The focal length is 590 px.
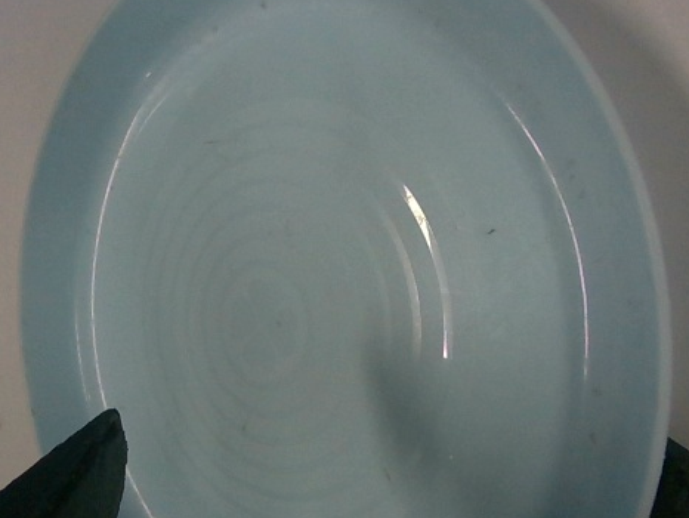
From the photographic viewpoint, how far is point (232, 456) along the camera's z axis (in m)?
0.15

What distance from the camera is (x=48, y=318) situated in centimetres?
18.9

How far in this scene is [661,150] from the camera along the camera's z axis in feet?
0.33

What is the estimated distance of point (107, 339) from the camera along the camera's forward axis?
0.18 m

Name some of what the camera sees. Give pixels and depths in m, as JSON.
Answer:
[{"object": "tray", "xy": [352, 287], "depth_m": 0.130}]

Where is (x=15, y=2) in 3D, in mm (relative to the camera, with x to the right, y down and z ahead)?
(-122, -95, 221)

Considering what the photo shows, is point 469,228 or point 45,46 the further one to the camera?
point 45,46

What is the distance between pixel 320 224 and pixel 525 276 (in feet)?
0.16

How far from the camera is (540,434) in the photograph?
10.6 centimetres

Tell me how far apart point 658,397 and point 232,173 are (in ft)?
0.35

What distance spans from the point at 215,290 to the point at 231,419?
3.4 centimetres

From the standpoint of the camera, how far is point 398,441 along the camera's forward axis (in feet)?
0.41

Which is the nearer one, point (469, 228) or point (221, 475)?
point (469, 228)

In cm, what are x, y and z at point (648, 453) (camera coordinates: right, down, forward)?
(4.4, 2.9, 8.7)

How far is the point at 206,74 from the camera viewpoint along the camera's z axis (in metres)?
0.16

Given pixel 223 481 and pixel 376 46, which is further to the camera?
pixel 223 481

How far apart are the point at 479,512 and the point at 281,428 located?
2.04 inches

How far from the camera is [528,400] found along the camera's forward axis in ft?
0.35
